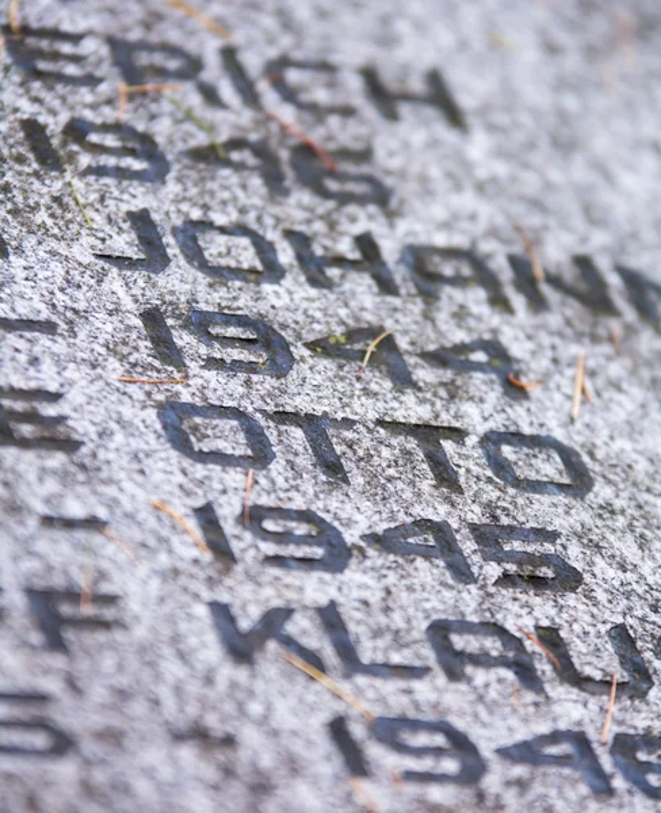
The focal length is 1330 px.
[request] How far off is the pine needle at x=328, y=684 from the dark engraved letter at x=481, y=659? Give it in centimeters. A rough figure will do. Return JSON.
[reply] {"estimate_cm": 4}
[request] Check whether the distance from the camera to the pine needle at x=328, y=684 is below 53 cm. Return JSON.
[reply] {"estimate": true}
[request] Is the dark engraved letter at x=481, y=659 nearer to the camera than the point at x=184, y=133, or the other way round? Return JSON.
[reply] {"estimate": "dark engraved letter at x=481, y=659"}
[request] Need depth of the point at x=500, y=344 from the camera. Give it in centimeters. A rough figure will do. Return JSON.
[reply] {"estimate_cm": 38}
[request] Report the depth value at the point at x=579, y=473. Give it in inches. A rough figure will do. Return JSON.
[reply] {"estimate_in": 14}
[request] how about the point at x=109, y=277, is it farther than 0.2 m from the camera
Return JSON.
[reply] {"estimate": true}
